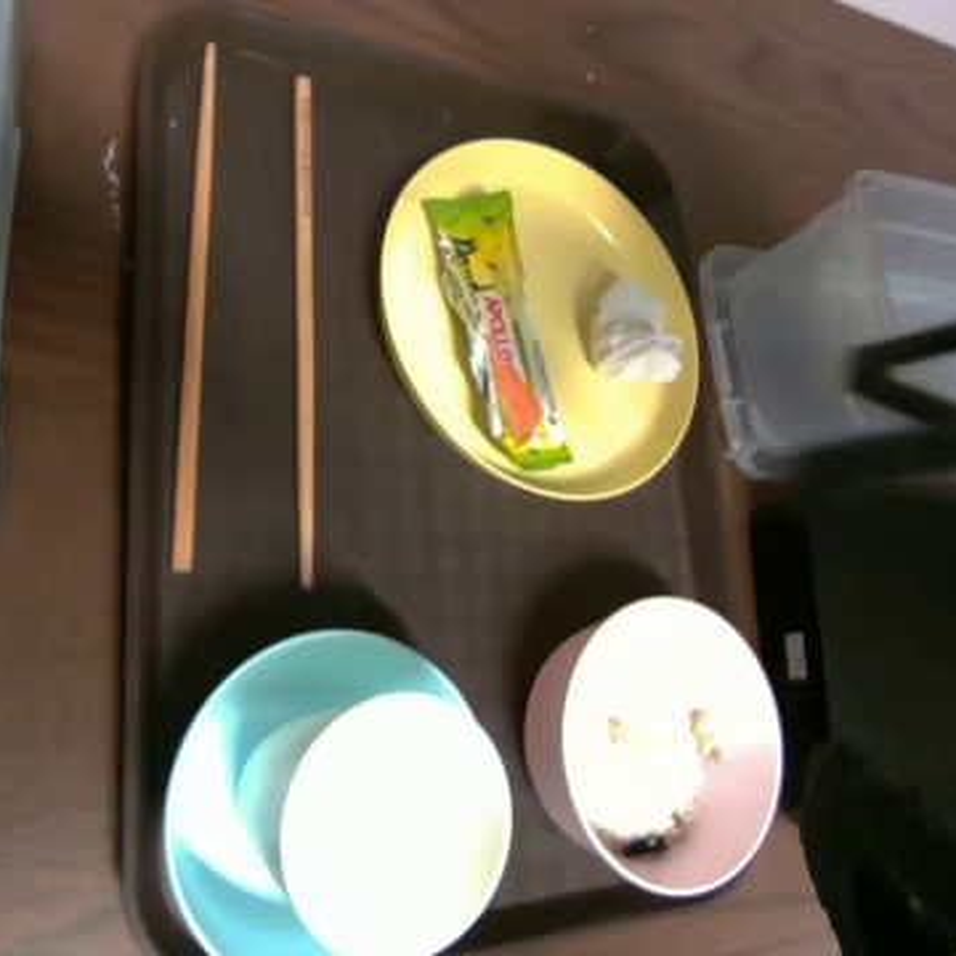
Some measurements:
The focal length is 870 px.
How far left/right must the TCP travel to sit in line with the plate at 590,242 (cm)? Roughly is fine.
Right by 11 cm
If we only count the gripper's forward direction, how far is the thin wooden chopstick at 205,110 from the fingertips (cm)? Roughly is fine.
Roughly 34 cm
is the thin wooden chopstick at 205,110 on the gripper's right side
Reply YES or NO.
NO
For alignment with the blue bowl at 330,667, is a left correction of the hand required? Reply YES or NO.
YES
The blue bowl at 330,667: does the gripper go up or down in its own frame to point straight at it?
Down
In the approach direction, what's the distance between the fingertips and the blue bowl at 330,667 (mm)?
Roughly 172 mm
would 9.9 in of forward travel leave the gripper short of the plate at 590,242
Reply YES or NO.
YES
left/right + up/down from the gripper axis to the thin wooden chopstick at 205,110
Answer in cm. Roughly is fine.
Left by 8 cm, up by 5 cm
